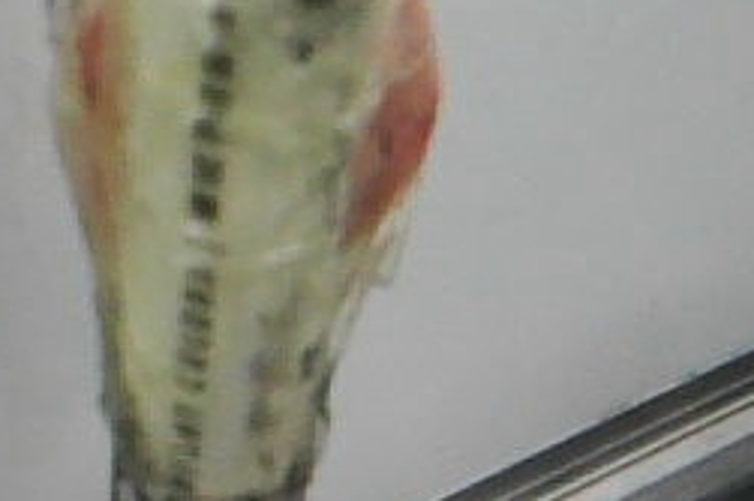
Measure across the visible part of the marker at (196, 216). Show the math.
Physical span: about 2.3 cm
Edge pixels: (82, 219), (403, 211)
Span in the image = sqrt((403 - 82)^2 + (219 - 211)^2) = 321 px
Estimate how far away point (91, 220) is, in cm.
10.3
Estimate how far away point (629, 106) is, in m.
0.173
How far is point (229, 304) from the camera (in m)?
0.096
